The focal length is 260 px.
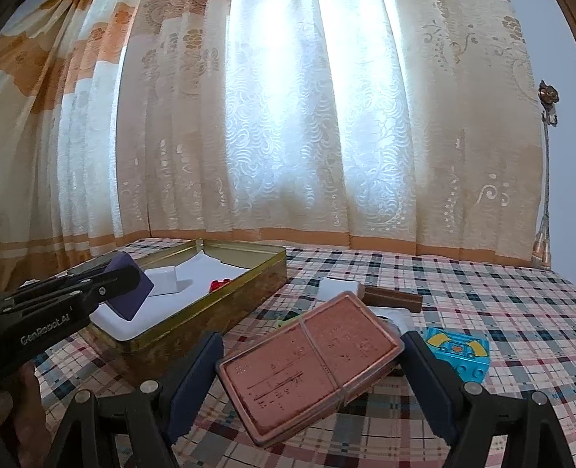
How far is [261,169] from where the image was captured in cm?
59.4

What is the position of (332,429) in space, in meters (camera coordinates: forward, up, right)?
(0.137, -0.131, 0.028)

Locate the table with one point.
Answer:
(538,322)

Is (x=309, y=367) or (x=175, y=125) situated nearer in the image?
(x=309, y=367)

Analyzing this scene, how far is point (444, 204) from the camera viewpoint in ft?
1.517

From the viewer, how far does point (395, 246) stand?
520 millimetres

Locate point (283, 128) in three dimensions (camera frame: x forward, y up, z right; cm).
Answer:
(56.3, 24.2, -1.3)

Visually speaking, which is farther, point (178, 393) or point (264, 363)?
point (264, 363)

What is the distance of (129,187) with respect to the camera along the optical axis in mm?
691

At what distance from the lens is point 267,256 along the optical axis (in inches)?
16.45

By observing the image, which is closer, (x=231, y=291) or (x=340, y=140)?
(x=231, y=291)

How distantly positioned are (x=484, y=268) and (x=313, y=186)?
402mm

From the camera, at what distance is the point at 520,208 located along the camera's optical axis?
390mm

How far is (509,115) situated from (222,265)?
65.9 cm

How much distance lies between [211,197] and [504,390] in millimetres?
668

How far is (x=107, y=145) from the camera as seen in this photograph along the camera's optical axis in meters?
0.670

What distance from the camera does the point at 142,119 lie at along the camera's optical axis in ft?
2.100

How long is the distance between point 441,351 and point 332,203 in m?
0.412
